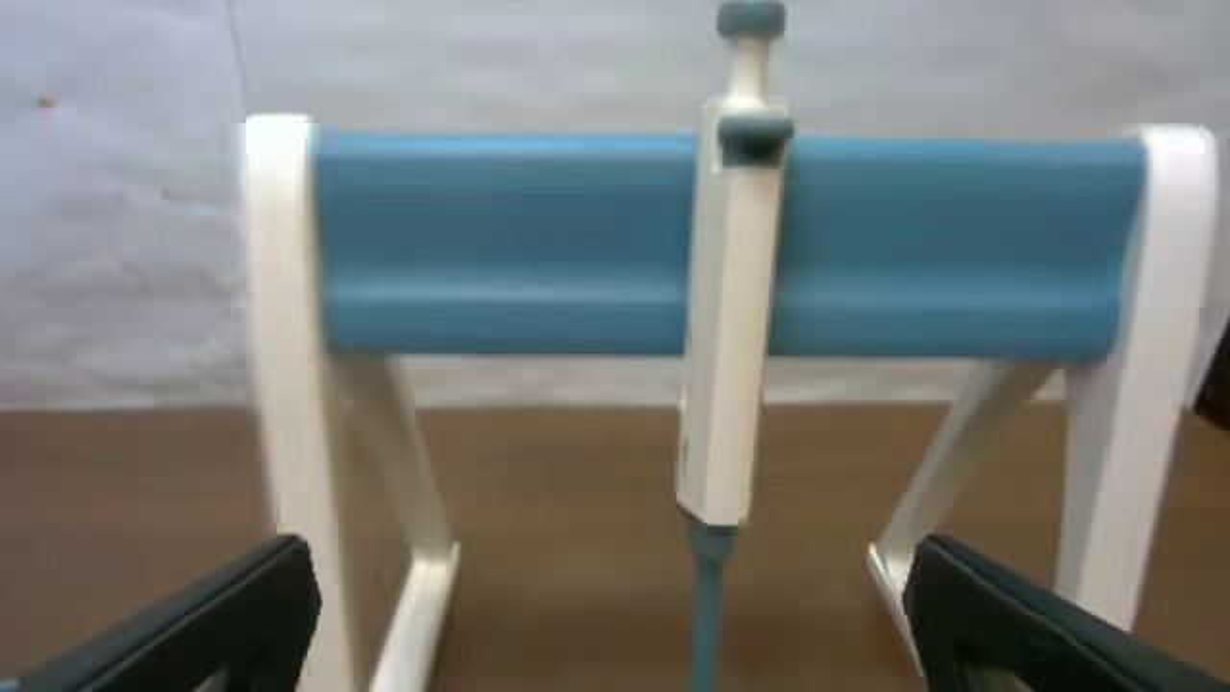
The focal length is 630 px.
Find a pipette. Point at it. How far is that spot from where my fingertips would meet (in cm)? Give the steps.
Where the fingertips would meet: at (613, 574), depth ≈ 9.7 cm
Pipette: at (731, 329), depth ≈ 18.7 cm
Ahead = object depth - fingertip depth = 18.7 - 9.7 = 9.0 cm
Right of the fingertips ≈ 3.5 cm
Down from the fingertips ≈ -4.1 cm
Straight-line distance = √(ahead² + right² + down²) = √(9.0² + 3.5² + (-4.1)²) = 10.5 cm
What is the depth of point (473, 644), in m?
0.349
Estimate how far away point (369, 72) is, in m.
0.444
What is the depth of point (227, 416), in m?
0.545
